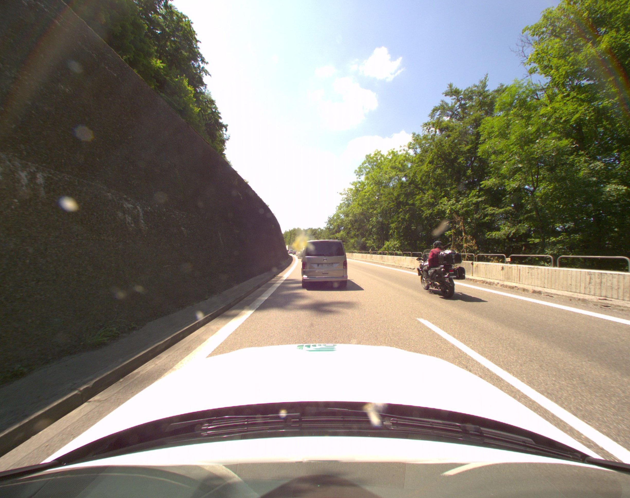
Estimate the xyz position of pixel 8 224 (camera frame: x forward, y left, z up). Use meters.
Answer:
(3.07, 3.81, 0.30)

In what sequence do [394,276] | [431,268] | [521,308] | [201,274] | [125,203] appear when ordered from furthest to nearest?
[394,276]
[431,268]
[201,274]
[521,308]
[125,203]

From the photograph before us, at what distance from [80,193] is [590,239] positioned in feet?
70.1

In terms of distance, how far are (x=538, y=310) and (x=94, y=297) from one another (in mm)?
9206

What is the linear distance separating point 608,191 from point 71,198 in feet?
58.1

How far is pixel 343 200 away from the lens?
69.0 metres

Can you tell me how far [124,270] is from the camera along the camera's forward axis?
4.63 meters

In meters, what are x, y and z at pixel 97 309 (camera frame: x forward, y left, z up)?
(3.87, 3.40, -0.93)

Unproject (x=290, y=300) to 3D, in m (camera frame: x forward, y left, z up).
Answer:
(7.83, 0.76, -1.60)

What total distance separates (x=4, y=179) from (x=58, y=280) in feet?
4.60

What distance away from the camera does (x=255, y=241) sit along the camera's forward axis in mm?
15954

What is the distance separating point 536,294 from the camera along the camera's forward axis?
8.03 meters

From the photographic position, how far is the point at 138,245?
5.19m

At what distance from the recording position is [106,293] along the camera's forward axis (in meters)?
4.12

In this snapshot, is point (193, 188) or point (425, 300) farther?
point (193, 188)

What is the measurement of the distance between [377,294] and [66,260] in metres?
7.74

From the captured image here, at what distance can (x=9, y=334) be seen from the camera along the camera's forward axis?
9.04 feet

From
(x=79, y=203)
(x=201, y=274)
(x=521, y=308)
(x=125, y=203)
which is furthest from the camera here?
(x=201, y=274)

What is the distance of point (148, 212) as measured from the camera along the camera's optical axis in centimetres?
588

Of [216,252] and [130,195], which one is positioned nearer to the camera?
[130,195]

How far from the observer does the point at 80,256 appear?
151 inches

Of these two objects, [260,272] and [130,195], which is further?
[260,272]

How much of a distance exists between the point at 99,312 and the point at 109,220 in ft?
5.88
